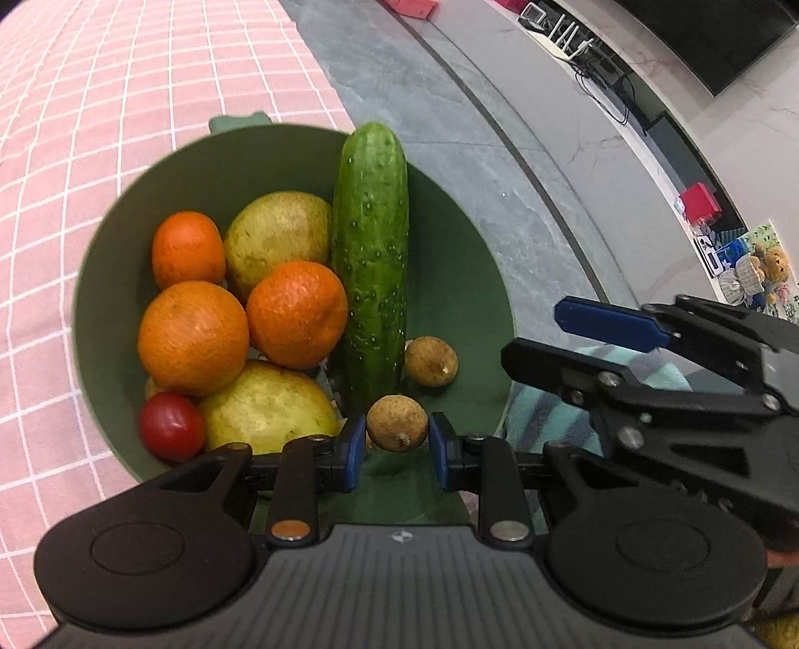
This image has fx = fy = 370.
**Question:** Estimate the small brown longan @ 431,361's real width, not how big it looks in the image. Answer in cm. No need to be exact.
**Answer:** roughly 3 cm

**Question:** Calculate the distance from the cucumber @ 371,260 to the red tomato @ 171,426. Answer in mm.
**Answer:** Estimated: 110 mm.

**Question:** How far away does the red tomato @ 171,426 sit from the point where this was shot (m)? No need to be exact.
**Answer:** Roughly 0.11 m from the viewpoint.

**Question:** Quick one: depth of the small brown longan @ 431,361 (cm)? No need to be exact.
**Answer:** Somewhere near 19 cm.

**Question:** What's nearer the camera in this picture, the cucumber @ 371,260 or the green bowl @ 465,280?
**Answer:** Looks like the cucumber.

